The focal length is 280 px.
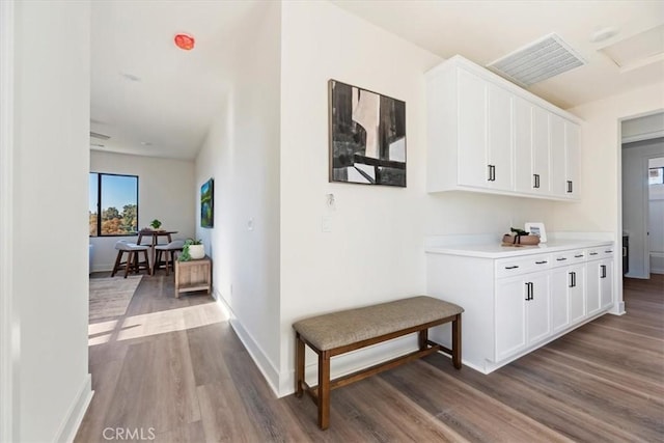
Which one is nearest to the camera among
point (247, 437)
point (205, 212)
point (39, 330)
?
point (39, 330)

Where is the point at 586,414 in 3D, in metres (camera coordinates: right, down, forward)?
(1.42, 1.08, 1.56)

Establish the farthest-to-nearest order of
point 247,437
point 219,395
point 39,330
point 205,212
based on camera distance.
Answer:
point 205,212
point 219,395
point 247,437
point 39,330

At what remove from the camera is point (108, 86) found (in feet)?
10.3

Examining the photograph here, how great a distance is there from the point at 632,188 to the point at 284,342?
7190 mm

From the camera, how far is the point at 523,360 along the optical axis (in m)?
2.18

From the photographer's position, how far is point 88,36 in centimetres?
170

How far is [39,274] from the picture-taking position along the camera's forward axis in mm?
1133

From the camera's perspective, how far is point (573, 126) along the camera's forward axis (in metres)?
3.34

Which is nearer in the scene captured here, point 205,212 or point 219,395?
point 219,395

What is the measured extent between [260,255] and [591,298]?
134 inches

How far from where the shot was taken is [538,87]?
3.09 m

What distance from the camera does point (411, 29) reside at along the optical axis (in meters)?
2.17

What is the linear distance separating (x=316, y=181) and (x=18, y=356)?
1521 mm

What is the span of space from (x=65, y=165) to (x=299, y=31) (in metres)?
1.52

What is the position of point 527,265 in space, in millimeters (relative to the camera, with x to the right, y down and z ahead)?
(1528, 340, 2178)

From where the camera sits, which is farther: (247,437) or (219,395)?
(219,395)

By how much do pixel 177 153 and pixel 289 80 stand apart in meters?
5.48

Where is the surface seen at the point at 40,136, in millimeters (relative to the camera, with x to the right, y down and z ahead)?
(-1199, -351, 1148)

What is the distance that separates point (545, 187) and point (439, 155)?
4.98ft

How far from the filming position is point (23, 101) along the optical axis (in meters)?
1.01

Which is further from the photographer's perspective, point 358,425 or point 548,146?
point 548,146

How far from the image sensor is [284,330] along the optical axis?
5.77 ft
